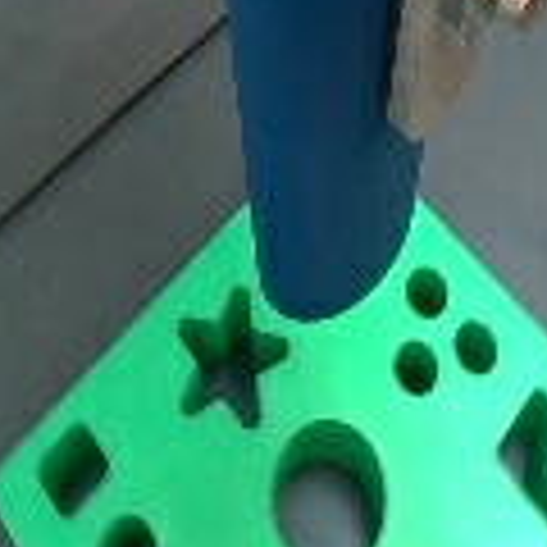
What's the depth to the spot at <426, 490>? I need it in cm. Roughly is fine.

~33 cm

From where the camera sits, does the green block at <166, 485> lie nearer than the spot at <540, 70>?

Yes

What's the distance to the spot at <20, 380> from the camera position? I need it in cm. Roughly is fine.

~41 cm

